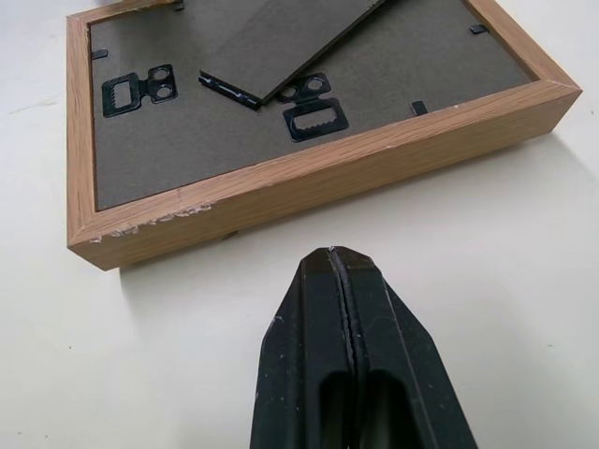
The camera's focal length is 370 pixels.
1. How far does point column 457, row 109 lie from the point of view of this shot?
A: 6.1 centimeters B: 25.1 centimeters C: 12.4 centimeters D: 3.0 centimeters
C
2. Please tell me the depth of point column 465, row 331 as seen from the camera.
A: 6.7 centimeters B: 10.9 centimeters C: 4.1 centimeters
B
3. Estimate the real-world distance between point column 437, row 114 and point column 457, row 109.
0.7 centimeters
4. does the camera sit more than 20 centimeters from point column 504, row 65
A: Yes B: No
B
5. What's the depth of point column 437, row 114 in this frame?
A: 12.4 centimeters B: 7.5 centimeters C: 20.5 centimeters D: 4.5 centimeters
A
